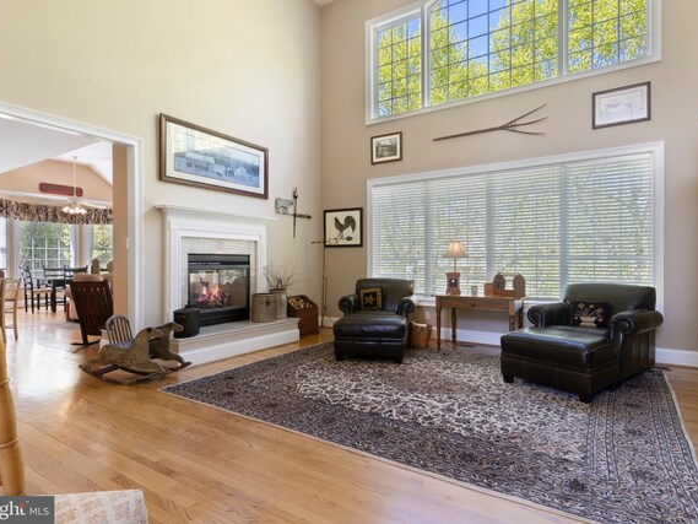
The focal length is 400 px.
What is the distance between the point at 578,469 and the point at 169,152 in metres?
4.58

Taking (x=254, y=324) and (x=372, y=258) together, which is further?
(x=372, y=258)

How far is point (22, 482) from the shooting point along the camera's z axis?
899 millimetres

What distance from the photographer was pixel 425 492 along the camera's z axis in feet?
6.11

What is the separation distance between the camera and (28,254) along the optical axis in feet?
30.4

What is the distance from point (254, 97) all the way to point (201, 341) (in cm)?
329

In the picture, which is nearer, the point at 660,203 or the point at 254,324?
the point at 660,203

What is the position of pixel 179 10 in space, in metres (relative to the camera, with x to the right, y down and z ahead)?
(-1.88, -2.81, 4.54)

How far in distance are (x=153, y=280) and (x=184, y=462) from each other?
266 cm

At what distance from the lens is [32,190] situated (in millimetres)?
9105

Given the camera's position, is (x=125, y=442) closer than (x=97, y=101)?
Yes

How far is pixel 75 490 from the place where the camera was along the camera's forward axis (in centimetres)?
190

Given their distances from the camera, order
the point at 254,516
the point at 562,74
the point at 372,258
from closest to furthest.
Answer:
the point at 254,516 → the point at 562,74 → the point at 372,258

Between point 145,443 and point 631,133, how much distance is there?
5.12 meters

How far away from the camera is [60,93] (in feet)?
11.9

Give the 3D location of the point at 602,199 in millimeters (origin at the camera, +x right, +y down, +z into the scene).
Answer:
(2795, -687, 4320)

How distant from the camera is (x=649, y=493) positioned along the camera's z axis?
1788 mm

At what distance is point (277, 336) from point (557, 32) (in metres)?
5.02

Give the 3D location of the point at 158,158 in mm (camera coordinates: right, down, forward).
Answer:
(-2043, -1110, 4395)

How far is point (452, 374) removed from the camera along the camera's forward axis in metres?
3.68

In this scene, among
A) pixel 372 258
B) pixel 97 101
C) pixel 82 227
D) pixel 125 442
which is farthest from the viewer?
pixel 82 227

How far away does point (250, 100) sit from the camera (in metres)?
5.41

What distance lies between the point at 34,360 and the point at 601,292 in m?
5.85
